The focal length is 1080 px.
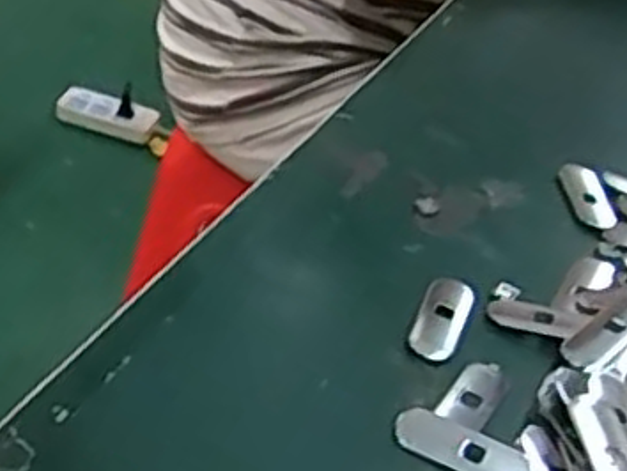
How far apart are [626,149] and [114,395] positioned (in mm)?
312

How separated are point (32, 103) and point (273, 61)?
993mm

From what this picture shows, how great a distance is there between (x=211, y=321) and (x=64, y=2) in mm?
1706

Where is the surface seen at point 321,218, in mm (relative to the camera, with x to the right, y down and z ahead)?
(3, -7, 490)

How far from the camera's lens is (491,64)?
641 millimetres

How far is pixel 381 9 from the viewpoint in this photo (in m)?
0.860

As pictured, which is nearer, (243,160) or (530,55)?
(530,55)

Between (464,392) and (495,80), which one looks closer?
(464,392)

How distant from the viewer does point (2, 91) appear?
1801 millimetres

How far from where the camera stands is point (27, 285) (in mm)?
1459

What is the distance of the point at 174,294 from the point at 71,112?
1.321 metres

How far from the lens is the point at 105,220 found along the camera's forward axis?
1471 mm

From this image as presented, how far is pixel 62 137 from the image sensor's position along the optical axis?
168.7 centimetres

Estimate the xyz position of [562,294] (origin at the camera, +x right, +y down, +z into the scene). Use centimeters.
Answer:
(10.5, 2.5, 46.6)

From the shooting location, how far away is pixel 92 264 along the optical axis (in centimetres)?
146.3

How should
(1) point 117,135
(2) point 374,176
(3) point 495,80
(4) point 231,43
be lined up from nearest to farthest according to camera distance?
(2) point 374,176 → (3) point 495,80 → (4) point 231,43 → (1) point 117,135

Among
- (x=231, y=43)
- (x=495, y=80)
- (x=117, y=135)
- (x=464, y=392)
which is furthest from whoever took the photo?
(x=117, y=135)

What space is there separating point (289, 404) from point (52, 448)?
91 millimetres

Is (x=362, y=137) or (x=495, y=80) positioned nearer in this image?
(x=362, y=137)

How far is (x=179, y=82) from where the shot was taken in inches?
37.01

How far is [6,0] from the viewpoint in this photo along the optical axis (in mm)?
2054

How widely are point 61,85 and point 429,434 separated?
1.524 metres

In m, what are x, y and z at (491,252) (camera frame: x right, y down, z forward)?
(0.079, 0.008, 0.485)
